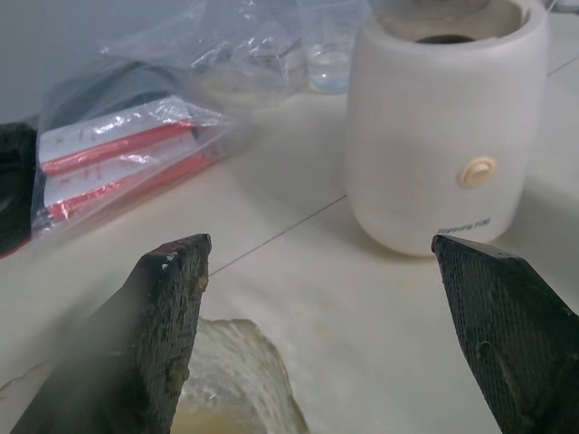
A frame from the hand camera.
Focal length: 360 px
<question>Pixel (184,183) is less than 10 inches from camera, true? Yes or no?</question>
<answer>No</answer>
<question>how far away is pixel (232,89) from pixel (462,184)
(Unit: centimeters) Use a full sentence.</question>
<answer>Pixel (232,89) lies at a distance from pixel (462,184) of about 33.9 centimeters.</answer>
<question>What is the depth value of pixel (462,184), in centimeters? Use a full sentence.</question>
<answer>Pixel (462,184) has a depth from the camera of 21.4 centimeters.</answer>
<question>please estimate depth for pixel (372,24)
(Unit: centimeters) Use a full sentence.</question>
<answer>From the lens, pixel (372,24) is about 21.4 centimeters away.</answer>
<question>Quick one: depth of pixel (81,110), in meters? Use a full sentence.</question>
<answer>Seen from the camera, pixel (81,110) lies at a depth of 0.414 meters.</answer>
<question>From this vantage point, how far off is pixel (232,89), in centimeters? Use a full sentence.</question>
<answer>The z-distance from the camera to pixel (232,89) is 46.2 centimeters.</answer>
